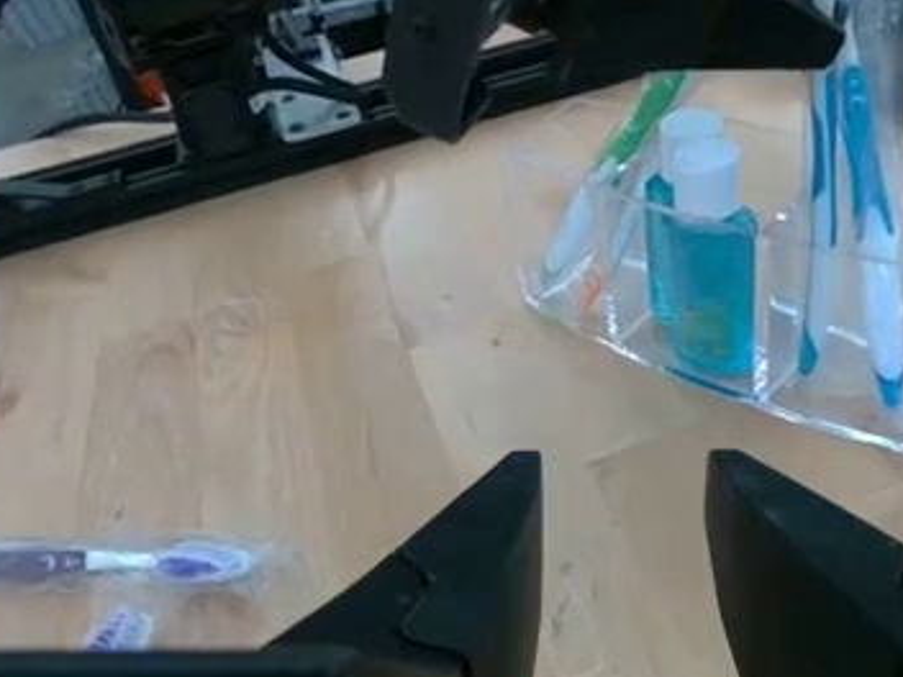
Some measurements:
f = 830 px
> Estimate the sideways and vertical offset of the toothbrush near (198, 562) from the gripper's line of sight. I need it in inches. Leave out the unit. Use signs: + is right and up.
(-5, -4)
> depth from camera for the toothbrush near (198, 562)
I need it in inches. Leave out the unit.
11
